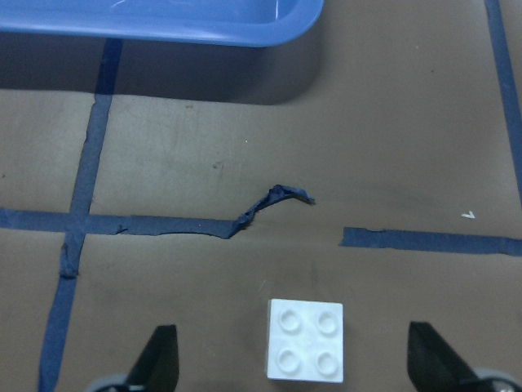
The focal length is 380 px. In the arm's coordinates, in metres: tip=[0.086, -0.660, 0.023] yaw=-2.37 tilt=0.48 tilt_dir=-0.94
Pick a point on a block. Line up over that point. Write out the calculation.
Block: at (305, 328)
Spot straight below the gripper: (289, 332)
Gap right in the picture ≈ 0.007 m
Gap up in the picture ≈ 0.002 m
Picture right, in the arm's axes = (cos(yaw), sin(yaw)) = (cos(-2.37), sin(-2.37)) = (-0.717, -0.697)
Picture up, in the arm's axes = (-sin(yaw), cos(yaw)) = (0.697, -0.717)
Move = gap right · picture right + gap up · picture up = 0.007 · (-0.717, -0.697) + 0.002 · (0.697, -0.717) = (-0.004, -0.006) m
Target = tip + move = (0.086, -0.660) + (-0.004, -0.006) = (0.082, -0.666) m
Distance to move = √((-0.004)² + (-0.006)²) = 0.007 m
Lined up before the move (within 0.02 m)? 0.007 < 0.02, so yes
